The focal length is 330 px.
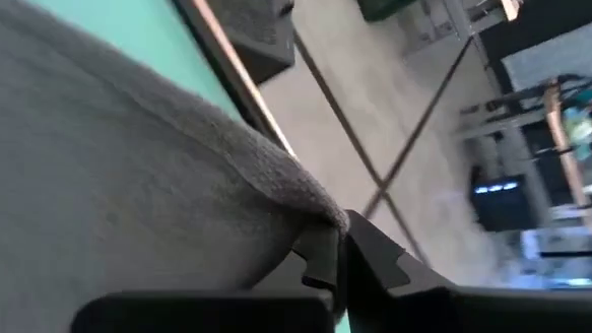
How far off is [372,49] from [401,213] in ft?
4.169

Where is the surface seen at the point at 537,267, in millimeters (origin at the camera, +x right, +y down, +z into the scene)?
(2359, 986, 3131)

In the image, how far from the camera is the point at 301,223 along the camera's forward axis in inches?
4.21

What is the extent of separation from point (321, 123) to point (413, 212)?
96.2 centimetres

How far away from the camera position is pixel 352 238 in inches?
3.20

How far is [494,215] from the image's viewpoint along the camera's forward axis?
2.889 meters

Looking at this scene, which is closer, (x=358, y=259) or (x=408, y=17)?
(x=358, y=259)

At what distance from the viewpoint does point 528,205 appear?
2711 mm

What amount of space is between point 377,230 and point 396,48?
120.55 inches

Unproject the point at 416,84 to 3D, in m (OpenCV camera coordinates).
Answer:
(1.088, -0.735, 2.933)

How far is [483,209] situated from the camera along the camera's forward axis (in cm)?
292.3

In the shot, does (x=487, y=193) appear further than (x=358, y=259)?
Yes

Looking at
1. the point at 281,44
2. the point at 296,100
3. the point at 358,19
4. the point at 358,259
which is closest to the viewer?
the point at 358,259

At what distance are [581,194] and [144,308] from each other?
362.0 cm

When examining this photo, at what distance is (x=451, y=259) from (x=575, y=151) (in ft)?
4.775

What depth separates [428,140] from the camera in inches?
107.60

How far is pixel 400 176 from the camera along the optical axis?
2253mm

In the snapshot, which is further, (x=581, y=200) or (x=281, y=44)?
(x=581, y=200)

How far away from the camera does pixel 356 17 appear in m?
2.477

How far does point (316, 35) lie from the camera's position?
6.696 feet

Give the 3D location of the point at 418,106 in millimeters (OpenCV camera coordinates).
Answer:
(1070, -525, 2838)

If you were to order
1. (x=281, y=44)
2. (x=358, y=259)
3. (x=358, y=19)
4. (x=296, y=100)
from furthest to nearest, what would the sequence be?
(x=358, y=19), (x=296, y=100), (x=281, y=44), (x=358, y=259)

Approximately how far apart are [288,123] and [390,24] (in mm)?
1818
